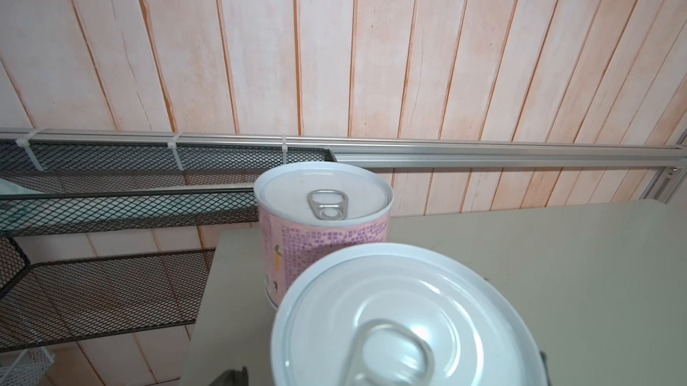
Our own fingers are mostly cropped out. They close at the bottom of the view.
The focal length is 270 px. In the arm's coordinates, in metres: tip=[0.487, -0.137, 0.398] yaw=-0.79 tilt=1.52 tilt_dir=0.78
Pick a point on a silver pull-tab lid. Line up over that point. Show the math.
Silver pull-tab lid: pixel (412, 354)
Going straight down, the gripper lands at: (370, 382)
Gap right in the picture: about 0.010 m
Gap up in the picture: about -0.008 m (measured in the arm's xy plane; from this camera angle, the point appears above the landing spot)
Picture right, in the arm's axes = (cos(yaw), sin(yaw)) = (cos(-0.79), sin(-0.79)) = (0.704, -0.710)
Picture up, in the arm's axes = (-sin(yaw), cos(yaw)) = (0.710, 0.704)
Move = gap right * picture right + gap up * picture up = 0.010 * (0.704, -0.710) + (-0.008) * (0.710, 0.704) = (0.001, -0.013) m
Target = tip + move = (0.487, -0.137) + (0.001, -0.013) = (0.488, -0.150) m
Length of the move = sqrt(0.001^2 + (-0.013)^2) = 0.013 m
Already lined up (within 0.02 m)? 0.013 < 0.02, so yes
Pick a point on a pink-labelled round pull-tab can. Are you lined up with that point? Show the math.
Pink-labelled round pull-tab can: pixel (325, 228)
Going straight down, the gripper lands at: (370, 382)
Gap right in the picture: about -0.022 m
Gap up in the picture: about 0.047 m
Picture right, in the arm's axes = (cos(yaw), sin(yaw)) = (cos(-0.79), sin(-0.79)) = (0.704, -0.710)
Picture up, in the arm's axes = (-sin(yaw), cos(yaw)) = (0.710, 0.704)
Move = gap right * picture right + gap up * picture up = -0.022 * (0.704, -0.710) + 0.047 * (0.710, 0.704) = (0.018, 0.049) m
Target = tip + move = (0.487, -0.137) + (0.018, 0.049) = (0.505, -0.088) m
Length of the move = sqrt(0.018^2 + 0.049^2) = 0.052 m
Lined up (within 0.02 m)? 0.052 >= 0.02, so no
